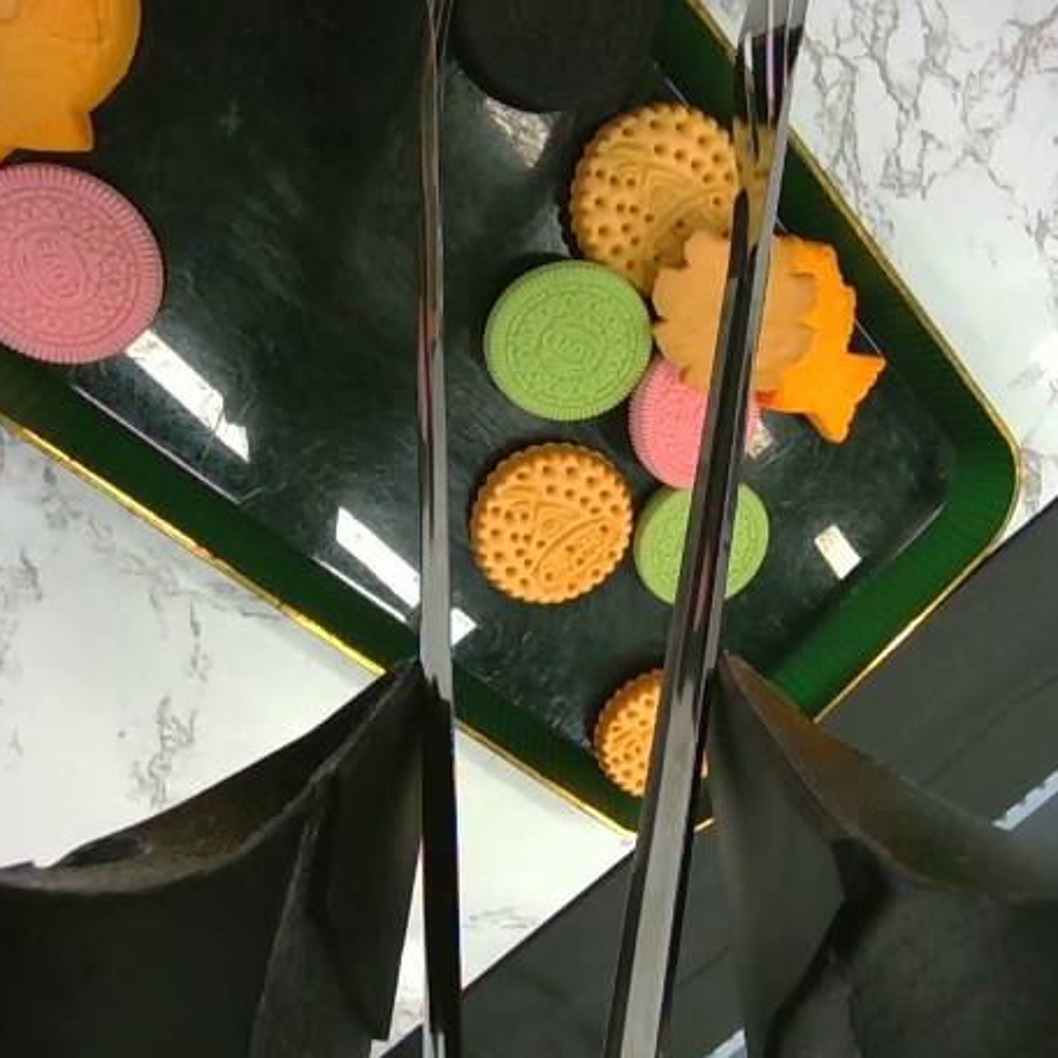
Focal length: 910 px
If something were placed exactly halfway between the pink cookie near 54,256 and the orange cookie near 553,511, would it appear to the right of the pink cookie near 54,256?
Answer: yes
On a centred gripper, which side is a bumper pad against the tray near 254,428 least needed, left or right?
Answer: right
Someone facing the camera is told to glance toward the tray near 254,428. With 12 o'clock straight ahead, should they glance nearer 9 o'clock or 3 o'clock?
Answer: 3 o'clock
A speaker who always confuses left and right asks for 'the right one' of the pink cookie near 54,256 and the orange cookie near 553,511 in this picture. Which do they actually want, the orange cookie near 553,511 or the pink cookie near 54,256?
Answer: the pink cookie
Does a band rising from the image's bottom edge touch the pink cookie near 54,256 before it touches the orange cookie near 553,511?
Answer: no
